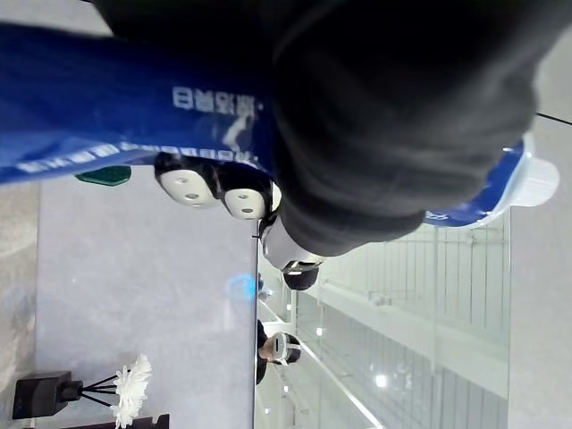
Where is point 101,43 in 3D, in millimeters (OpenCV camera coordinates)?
(-47, -44, 65)

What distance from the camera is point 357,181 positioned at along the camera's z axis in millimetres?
68

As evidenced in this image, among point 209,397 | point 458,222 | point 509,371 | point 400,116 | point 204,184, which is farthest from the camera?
point 509,371

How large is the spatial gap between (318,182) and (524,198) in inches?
5.46

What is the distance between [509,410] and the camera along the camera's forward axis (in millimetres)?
631

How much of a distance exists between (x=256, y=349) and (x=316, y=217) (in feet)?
1.328

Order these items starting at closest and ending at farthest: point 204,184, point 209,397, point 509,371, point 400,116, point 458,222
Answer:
1. point 400,116
2. point 204,184
3. point 458,222
4. point 209,397
5. point 509,371

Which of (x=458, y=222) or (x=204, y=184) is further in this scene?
(x=458, y=222)

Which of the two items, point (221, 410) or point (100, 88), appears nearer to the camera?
point (100, 88)

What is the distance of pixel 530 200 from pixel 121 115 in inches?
7.50

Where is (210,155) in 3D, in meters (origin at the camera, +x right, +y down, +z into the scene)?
(-0.025, -0.020, 0.079)

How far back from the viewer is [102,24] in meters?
0.349

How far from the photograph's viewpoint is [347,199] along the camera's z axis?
0.073m

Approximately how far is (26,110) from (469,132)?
0.309 feet

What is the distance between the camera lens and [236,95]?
7.6 cm

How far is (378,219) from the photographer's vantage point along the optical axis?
0.248 ft

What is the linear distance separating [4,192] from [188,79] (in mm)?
327

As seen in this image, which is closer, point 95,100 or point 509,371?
point 95,100

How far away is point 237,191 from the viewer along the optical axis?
3.78 inches

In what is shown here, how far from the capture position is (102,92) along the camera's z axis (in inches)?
2.53

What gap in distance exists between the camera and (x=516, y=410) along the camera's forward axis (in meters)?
0.629

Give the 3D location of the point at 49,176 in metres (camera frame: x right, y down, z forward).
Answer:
(-0.065, -0.013, 0.072)
